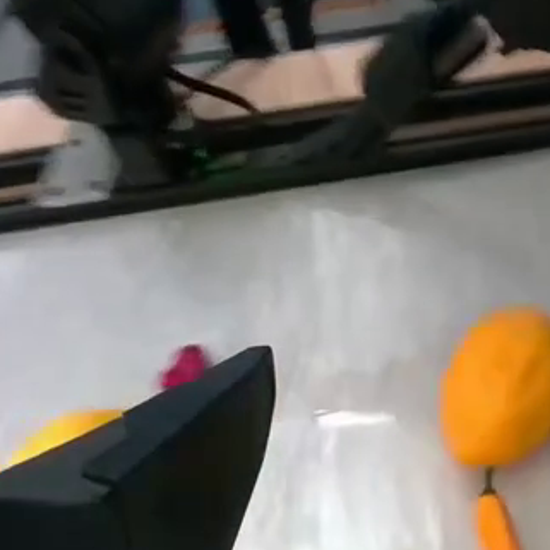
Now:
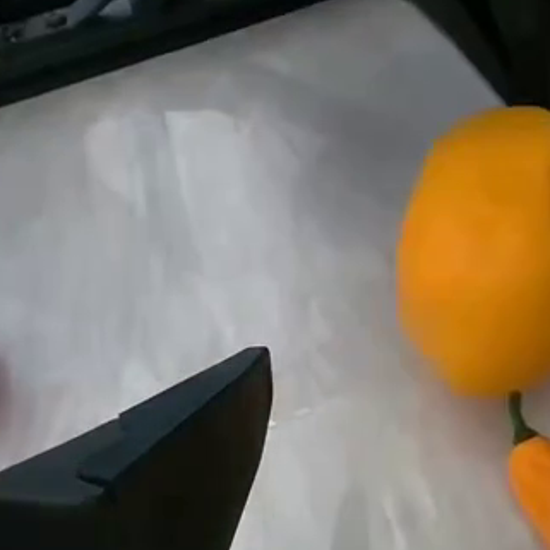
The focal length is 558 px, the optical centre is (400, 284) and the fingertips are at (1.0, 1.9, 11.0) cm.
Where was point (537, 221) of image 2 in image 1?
[514, 387]
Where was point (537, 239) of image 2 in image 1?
[513, 396]
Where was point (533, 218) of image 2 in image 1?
[512, 385]
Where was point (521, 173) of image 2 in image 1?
[511, 360]
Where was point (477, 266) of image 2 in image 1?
[482, 402]
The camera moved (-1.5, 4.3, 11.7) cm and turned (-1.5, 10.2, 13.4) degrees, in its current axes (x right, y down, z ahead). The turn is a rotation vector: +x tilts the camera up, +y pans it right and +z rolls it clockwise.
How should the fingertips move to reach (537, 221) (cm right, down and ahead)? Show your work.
Same point in image 1: (514, 387)
Lens distortion: small
With the camera's turn undone = (514, 387) rotated by (1.5, -10.2, -13.4) degrees = (432, 353)
Disparity in y = 353 − 221 = 132 px
Pixels from centre = 353 − 284 = 69 px
Depth = (focal length × move down − pixels from centre × move ahead) / disparity = (558 × 4.3 − 69 × 11.7) / 132 = (2399.4 − 807.3) / 132 = 1592.1 / 132 = 12.1 cm
Right of the camera = (x − centre x) × depth / focal length = (537 − 400) × 12.1 / 558 = 3.0 cm
Down from the camera = (y − centre y) × depth / focal length = (221 − 284) × 12.1 / 558 = -1.4 cm
From the fingertips = (right, down, depth) − fingertips = (3.0, -1.4, 12.1) − (1.0, 1.9, 11.0) = (2.0, -3.3, 1.1) cm
Is that point where the fingertips would close? no
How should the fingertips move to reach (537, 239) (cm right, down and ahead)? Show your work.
Same point in image 1: (513, 396)
Lens distortion: small
With the camera's turn undone = (513, 396) rotated by (1.5, -10.2, -13.4) degrees = (433, 362)
Disparity in y = 362 − 239 = 123 px
Pixels from centre = 362 − 284 = 78 px
Depth = (focal length × move down − pixels from centre × move ahead) / disparity = (558 × 4.3 − 78 × 11.7) / 123 = (2399.4 − 912.6) / 123 = 1486.8 / 123 = 12.1 cm
Right of the camera = (x − centre x) × depth / focal length = (537 − 400) × 12.1 / 558 = 3.0 cm
Down from the camera = (y − centre y) × depth / focal length = (239 − 284) × 12.1 / 558 = -1.0 cm
From the fingertips = (right, down, depth) − fingertips = (3.0, -1.0, 12.1) − (1.0, 1.9, 11.0) = (2.0, -2.9, 1.1) cm
Is that point where the fingertips would close? no
